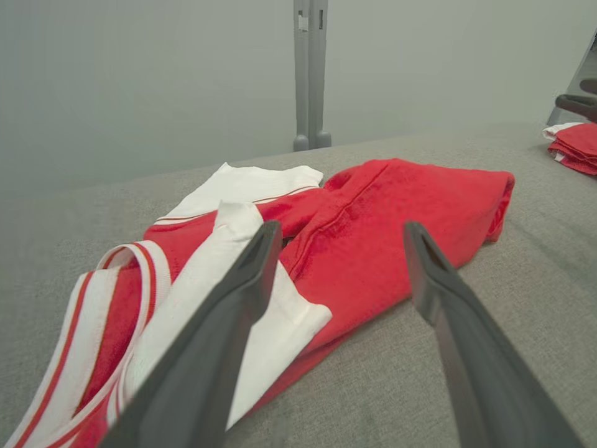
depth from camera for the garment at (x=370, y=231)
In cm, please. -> 24.0 centimetres
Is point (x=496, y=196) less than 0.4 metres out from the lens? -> yes
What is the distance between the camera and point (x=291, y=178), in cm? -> 34.2 centimetres
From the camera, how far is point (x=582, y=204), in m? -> 0.316 metres
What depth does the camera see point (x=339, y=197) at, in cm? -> 24.8 centimetres
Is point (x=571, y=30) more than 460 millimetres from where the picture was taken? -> yes
